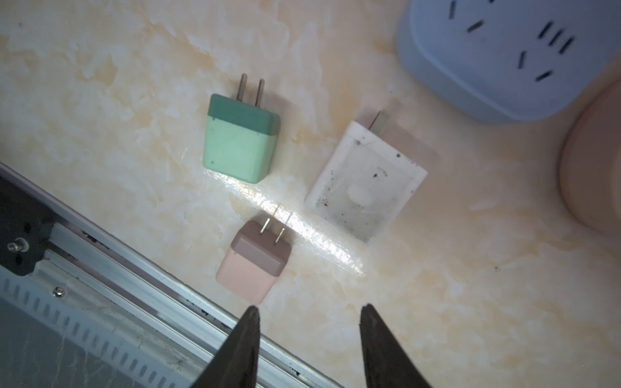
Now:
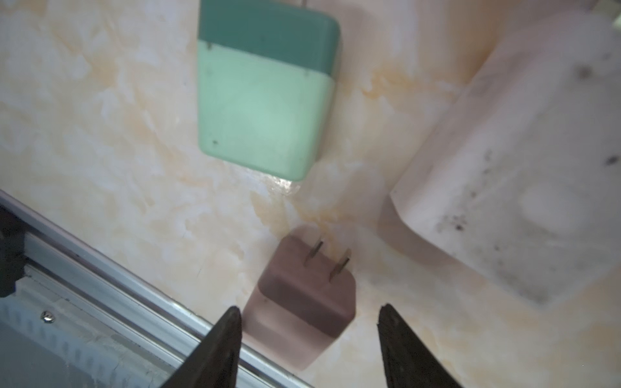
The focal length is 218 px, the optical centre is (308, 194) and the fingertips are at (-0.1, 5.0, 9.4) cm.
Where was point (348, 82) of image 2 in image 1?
[284, 135]
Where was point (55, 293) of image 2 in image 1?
[67, 272]
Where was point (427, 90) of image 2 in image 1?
[323, 141]
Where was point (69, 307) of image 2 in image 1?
[78, 284]
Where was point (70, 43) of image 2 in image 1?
[123, 101]
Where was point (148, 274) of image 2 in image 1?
[150, 252]
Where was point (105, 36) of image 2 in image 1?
[148, 99]
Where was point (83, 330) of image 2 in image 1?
[88, 303]
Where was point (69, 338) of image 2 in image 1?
[72, 312]
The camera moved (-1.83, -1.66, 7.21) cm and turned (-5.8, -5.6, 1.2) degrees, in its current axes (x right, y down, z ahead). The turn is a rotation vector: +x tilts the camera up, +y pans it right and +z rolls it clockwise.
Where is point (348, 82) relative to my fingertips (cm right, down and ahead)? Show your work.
Same point in image 1: (284, 135)
Lens distortion: small
Without the rotation = (284, 135) rotated by (5.8, 5.6, -1.2) degrees = (303, 111)
Shift in x = 303 - 348 = -45 px
Pixels from centre = 303 - 308 = -5 px
Depth = (focal length * move right - pixels from centre * move ahead) / shift = (218 * (-1.83) - (-5) * 7.21) / (-45) = (-398.94 - (-36.05)) / (-45) = -362.89 / (-45) = 8.1 cm
Right of the camera ~ 1.5 cm
Down from the camera ~ -3.9 cm
From the fingertips = (right, down, depth) - fingertips = (1.5, -3.9, 8.1) - (-0.1, 5.0, 9.4) = (1.6, -8.9, -1.3) cm
Between the fingers? no
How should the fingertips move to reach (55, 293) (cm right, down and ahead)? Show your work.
Same point in image 1: (67, 272)
Lens distortion: small
Without the rotation = (67, 272) rotated by (5.8, 5.6, -1.2) degrees = (117, 246)
Shift in x = 117 - 55 = 62 px
Pixels from centre = 117 - 308 = -191 px
Depth = (focal length * move right - pixels from centre * move ahead) / shift = (218 * (-1.83) - (-191) * 7.21) / 62 = (-398.94 - (-1377.11)) / 62 = 978.17 / 62 = 15.8 cm
Right of the camera ~ -18.5 cm
Down from the camera ~ 6.7 cm
From the fingertips = (right, down, depth) - fingertips = (-18.5, 6.7, 15.8) - (-0.1, 5.0, 9.4) = (-18.4, 1.7, 6.4) cm
Between the fingers? no
